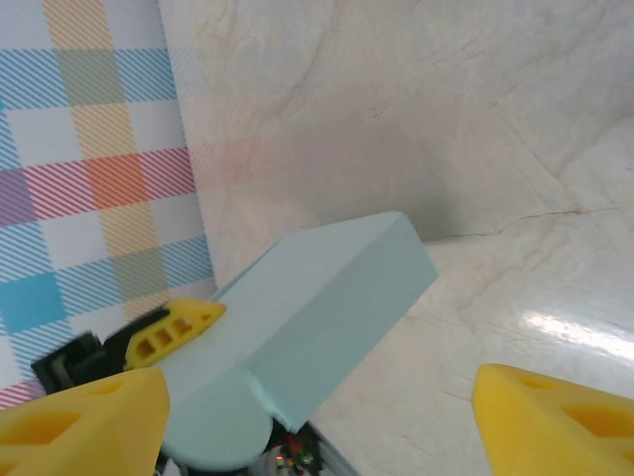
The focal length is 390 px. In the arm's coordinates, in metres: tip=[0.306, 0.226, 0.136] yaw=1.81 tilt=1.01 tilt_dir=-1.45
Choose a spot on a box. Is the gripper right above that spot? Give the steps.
Box: pixel (328, 297)
Where the gripper would land: (585, 264)
Error right in the picture ≈ -0.057 m
Error up in the picture ≈ -0.015 m
Picture right, in the arm's axes = (cos(yaw), sin(yaw)) = (cos(1.81), sin(1.81)) = (-0.237, 0.972)
Picture up, in the arm's axes = (-sin(yaw), cos(yaw)) = (-0.972, -0.237)
Move = error right × picture right + error up × picture up = -0.057 × (-0.237, 0.972) + (-0.015) × (-0.972, -0.237) = (0.028, -0.052) m
Goal = tip + move = (0.306, 0.226) + (0.028, -0.052) = (0.334, 0.174) m
Distance to move = √(0.028² + (-0.052)²) = 0.059 m
Lined up (within 0.02 m)? 0.059 ≥ 0.02, so no
